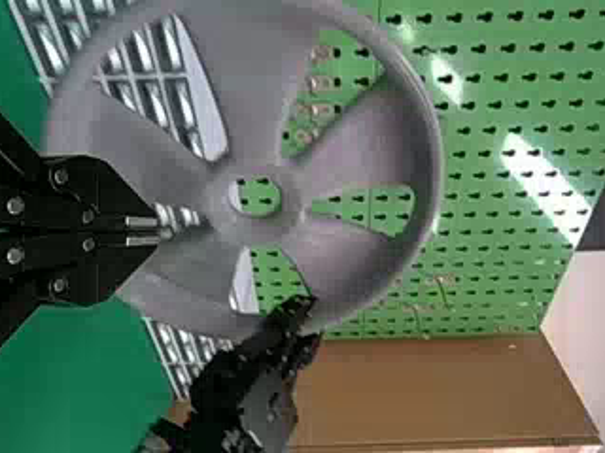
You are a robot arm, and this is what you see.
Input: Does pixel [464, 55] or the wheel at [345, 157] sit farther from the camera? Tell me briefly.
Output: That would be pixel [464, 55].
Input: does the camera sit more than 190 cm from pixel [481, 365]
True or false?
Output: false
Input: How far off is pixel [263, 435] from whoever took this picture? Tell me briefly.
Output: Somewhere near 30.5 cm.
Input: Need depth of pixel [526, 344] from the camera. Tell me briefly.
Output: Roughly 110.5 cm from the viewpoint.
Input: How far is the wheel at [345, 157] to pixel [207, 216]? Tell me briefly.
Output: It comes to 11.2 cm.
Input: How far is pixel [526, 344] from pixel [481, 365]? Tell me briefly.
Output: Straight line: 15.5 cm.
